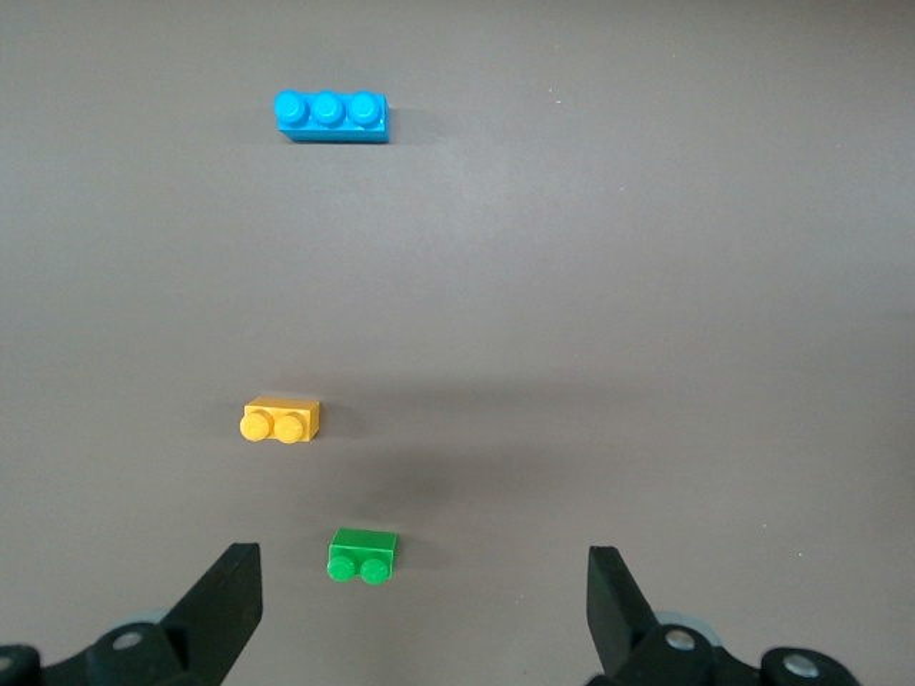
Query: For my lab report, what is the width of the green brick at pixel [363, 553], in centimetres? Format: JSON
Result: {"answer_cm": 6}
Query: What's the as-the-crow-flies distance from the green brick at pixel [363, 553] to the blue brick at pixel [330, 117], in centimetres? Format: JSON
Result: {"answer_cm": 41}
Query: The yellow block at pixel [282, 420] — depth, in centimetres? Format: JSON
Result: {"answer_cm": 51}
